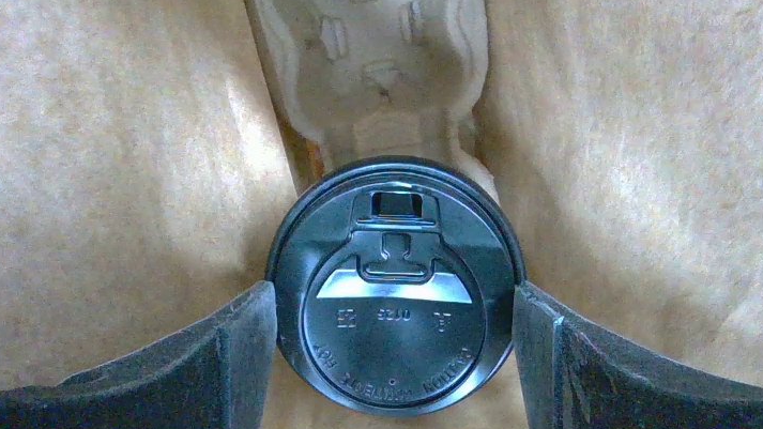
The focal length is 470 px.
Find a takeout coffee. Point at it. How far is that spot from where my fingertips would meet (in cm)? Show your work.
Where the fingertips would meet: pixel (395, 290), depth ≈ 15.0 cm
Takeout coffee: pixel (394, 289), depth ≈ 14.0 cm
Ahead = object depth - fingertip depth = 14.0 - 15.0 = -1.0 cm
Right of the fingertips ≈ 0.0 cm
Down from the fingertips ≈ -0.1 cm
Total distance = √(ahead² + right² + down²) = √((-1.0)² + 0.0² + (-0.1)²) = 1.0 cm
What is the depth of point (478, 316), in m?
0.142
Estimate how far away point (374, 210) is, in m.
0.141
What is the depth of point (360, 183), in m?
0.139
